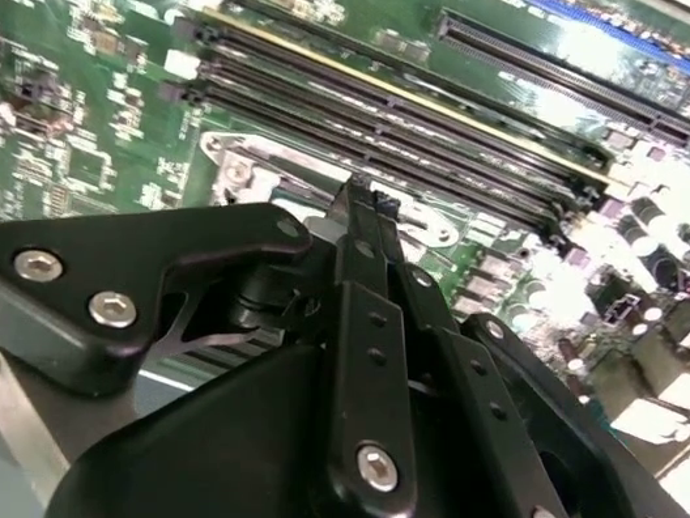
how far between the point at (x=324, y=140) and the point at (x=256, y=250)
[A] 20.0 cm
[B] 9.2 cm
Answer: B
How far away from the viewer does the point at (x=388, y=148) sit?
[A] 18.4 cm
[B] 30.4 cm
Answer: A
Length of the straight line joining the point at (x=388, y=148) and the point at (x=669, y=389)?
[A] 22.5 cm
[B] 13.9 cm
Answer: B
Taking the point at (x=256, y=250) as the closer one, how much farther is the point at (x=669, y=389)?
[A] 9.9 cm
[B] 5.1 cm
Answer: A
What's the distance to the point at (x=130, y=420) from the camera position?
[A] 1.7 cm
[B] 3.4 cm
[C] 14.1 cm
[D] 6.9 cm
Answer: D
For this image, determine the depth of the point at (x=324, y=140).
[A] 29.1 cm
[B] 18.3 cm
Answer: B
